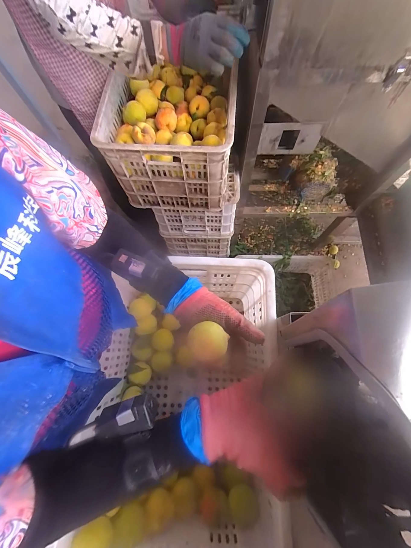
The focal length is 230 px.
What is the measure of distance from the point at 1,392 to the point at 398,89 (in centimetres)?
99.1

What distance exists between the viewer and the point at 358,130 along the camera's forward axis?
733 millimetres

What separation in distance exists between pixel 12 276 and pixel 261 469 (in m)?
0.286

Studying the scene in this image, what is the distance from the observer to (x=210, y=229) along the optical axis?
1013 millimetres

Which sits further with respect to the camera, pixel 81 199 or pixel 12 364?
pixel 81 199

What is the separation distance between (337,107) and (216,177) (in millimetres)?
400

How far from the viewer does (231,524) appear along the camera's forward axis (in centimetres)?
45.7

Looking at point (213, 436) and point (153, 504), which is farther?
point (153, 504)

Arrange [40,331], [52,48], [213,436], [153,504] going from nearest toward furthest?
[40,331] → [213,436] → [153,504] → [52,48]

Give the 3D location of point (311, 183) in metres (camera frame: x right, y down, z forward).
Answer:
(0.454, -0.388, 0.986)

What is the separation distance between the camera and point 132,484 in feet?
0.824

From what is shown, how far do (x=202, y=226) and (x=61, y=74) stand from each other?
0.624 m

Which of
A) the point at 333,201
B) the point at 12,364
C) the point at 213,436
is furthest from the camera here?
the point at 333,201

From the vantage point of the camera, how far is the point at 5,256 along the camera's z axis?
0.589ft

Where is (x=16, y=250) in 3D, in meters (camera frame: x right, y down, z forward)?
(-0.156, -0.020, 0.189)

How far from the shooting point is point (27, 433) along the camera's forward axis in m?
0.214

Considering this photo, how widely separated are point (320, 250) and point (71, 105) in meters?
1.413

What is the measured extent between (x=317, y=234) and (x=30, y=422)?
1.639 meters

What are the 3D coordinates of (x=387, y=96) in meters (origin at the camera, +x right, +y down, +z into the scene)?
(0.498, -0.487, 0.631)

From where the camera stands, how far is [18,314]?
0.184 meters

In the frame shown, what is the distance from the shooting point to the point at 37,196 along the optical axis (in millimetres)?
212

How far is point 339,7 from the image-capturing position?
0.509 meters
